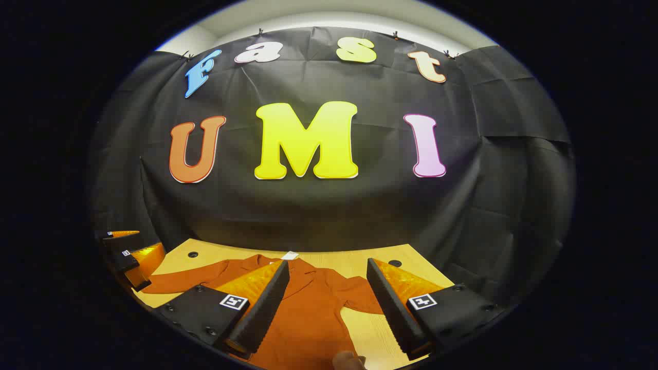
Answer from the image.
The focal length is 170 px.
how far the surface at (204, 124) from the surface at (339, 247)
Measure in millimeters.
Roughly 809 millimeters.
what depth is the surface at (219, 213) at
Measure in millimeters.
Roughly 533 millimeters.
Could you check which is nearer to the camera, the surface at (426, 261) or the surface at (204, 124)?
The surface at (204, 124).
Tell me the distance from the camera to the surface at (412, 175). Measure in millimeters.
Roughly 595 millimeters.
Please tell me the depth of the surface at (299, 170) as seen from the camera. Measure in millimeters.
Roughly 536 millimeters.
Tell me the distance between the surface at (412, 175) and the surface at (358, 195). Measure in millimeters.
Roughly 244 millimeters.
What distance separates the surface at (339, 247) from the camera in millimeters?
Roughly 660 millimeters.
